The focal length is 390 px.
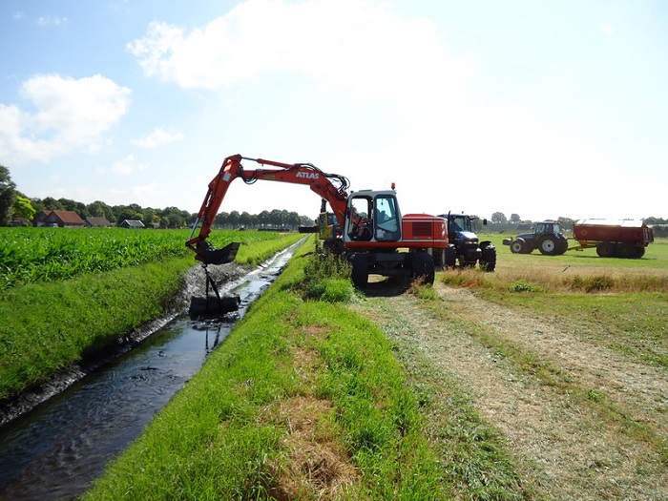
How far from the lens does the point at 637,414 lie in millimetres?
4785

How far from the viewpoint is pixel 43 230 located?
80.2ft

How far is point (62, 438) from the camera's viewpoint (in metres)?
5.75

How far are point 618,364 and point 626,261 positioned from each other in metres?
24.6

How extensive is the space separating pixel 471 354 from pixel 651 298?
8640 mm

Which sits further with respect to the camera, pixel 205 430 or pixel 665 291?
pixel 665 291

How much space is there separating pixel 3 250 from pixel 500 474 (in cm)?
1091

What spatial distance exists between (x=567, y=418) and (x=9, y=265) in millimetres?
11281

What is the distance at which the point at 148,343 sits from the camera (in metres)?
10.3

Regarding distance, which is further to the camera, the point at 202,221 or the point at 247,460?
the point at 202,221

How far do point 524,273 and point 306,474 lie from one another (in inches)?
574

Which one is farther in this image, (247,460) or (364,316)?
(364,316)

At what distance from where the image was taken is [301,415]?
13.1ft

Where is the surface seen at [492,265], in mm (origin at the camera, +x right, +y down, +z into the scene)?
(7748, 745, 19219)

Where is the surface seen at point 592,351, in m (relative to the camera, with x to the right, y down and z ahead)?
(4.67, 1.83, 7.13)

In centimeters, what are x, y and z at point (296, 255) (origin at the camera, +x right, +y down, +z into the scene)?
(-300, 38, 3134)

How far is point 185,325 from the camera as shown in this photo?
12.2m

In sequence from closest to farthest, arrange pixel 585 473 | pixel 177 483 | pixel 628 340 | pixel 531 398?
pixel 177 483
pixel 585 473
pixel 531 398
pixel 628 340

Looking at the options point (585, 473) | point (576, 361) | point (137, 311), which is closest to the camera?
point (585, 473)

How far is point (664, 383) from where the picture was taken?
227 inches

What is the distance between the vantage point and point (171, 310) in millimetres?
13422

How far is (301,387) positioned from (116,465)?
2.04m

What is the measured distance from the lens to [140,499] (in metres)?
3.07
